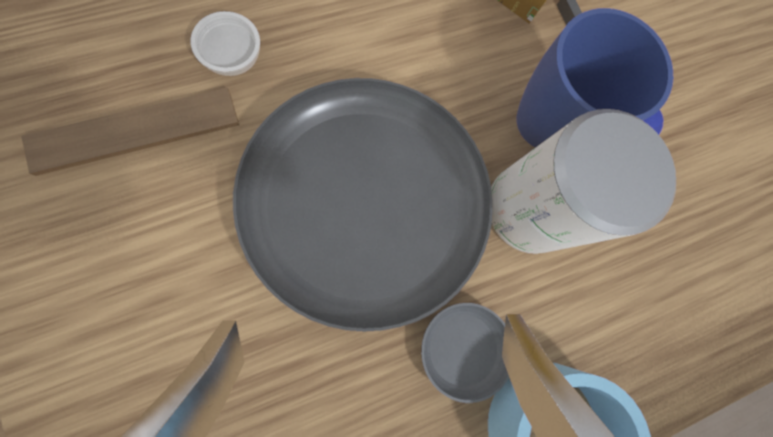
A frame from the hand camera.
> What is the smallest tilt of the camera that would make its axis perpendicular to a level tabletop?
13°
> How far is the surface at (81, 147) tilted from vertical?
90°
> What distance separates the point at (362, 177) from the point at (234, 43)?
5.9 inches
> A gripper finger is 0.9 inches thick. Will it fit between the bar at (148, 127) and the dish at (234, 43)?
no
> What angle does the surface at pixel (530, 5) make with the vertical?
0°
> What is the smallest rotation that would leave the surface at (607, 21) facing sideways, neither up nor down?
1°
